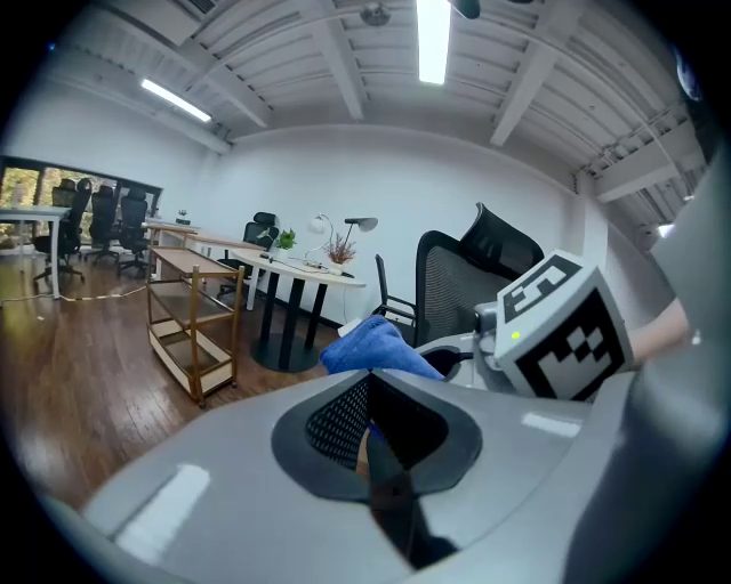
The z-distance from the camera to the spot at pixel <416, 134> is 63.4 inches.
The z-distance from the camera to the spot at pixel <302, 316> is 82.9 inches.
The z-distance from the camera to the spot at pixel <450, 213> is 64.7 inches.
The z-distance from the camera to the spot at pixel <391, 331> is 5.8 inches.
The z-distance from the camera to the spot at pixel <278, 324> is 67.3 inches.
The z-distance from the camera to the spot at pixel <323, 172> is 75.3 inches.
